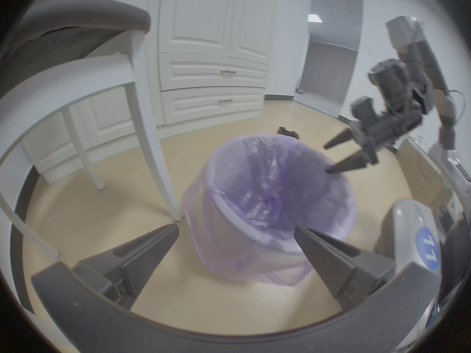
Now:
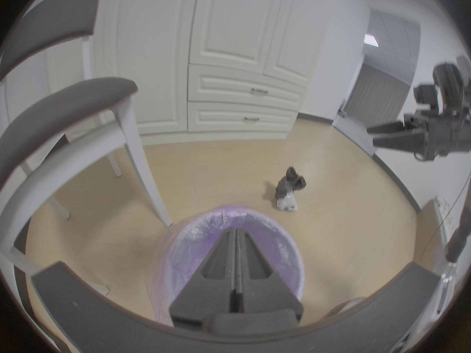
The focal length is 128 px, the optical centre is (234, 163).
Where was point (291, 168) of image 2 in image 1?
[281, 128]
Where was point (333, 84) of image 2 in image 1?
[287, 63]
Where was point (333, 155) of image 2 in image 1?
[304, 122]
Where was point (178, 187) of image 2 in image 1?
[174, 178]
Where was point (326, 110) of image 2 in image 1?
[286, 87]
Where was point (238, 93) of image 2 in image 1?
[209, 76]
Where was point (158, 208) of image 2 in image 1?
[167, 190]
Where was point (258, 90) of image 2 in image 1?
[227, 72]
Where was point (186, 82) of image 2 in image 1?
[157, 71]
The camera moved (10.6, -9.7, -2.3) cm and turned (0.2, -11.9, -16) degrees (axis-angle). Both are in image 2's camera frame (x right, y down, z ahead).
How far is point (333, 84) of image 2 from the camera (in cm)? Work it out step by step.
Match in image 1: (287, 63)
Lens distortion: too large to triangulate
Depth ≈ 138.8 cm
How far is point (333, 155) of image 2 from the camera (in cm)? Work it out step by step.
Match in image 1: (304, 122)
Lens distortion: too large to triangulate
Depth ≈ 105.3 cm
